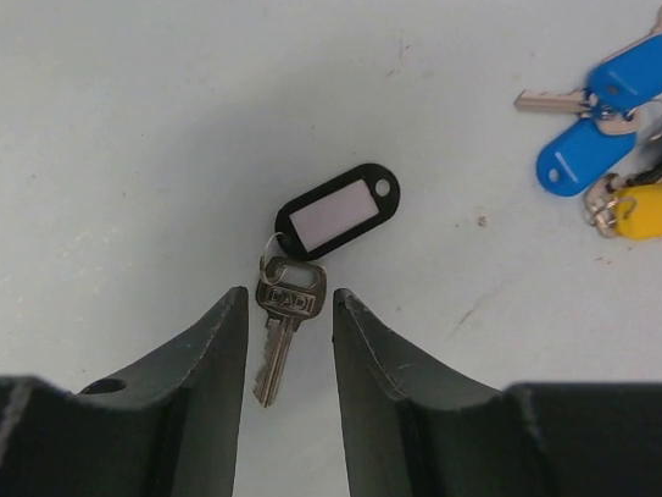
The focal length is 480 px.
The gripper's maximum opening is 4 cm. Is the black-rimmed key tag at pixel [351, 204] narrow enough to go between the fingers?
yes

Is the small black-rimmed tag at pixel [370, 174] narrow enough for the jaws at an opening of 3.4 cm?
yes

